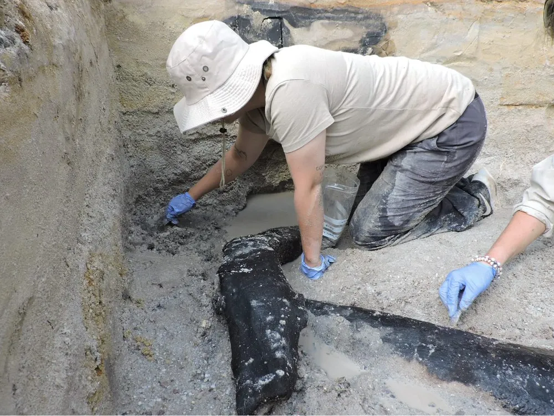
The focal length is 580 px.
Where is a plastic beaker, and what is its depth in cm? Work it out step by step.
Location: (337, 201)
Edges: (332, 242), (342, 169)
Size in the image = sqrt((342 - 332)^2 + (242 - 169)^2) = 74 px
Actual size: about 23.1 cm
Distance from the camera = focal length * actual size / size in the image = 580 * 23.1 / 74 = 181.1 cm
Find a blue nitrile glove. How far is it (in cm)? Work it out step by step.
Location: (466, 283)
Edges: (444, 304), (491, 265)
Size in the image = sqrt((491 - 444)^2 + (304 - 265)^2) = 61 px
Actual size: about 14.7 cm
Distance from the camera = focal length * actual size / size in the image = 580 * 14.7 / 61 = 139.8 cm
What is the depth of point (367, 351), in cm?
131.0
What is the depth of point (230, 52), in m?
1.29
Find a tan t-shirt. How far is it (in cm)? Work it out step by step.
Location: (357, 101)
Edges: (240, 120), (473, 98)
Size in the image = sqrt((473 - 240)^2 + (120 - 98)^2) = 234 px
Actual size: about 60.2 cm
Distance from the camera = focal length * actual size / size in the image = 580 * 60.2 / 234 = 149.2 cm
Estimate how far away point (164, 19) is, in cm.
171.0
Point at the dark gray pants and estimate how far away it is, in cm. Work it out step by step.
Location: (421, 187)
Edges: (355, 242), (486, 132)
Size in the image = sqrt((486 - 355)^2 + (242 - 132)^2) = 171 px
Actual size: about 49.5 cm
Distance from the camera = focal length * actual size / size in the image = 580 * 49.5 / 171 = 167.9 cm
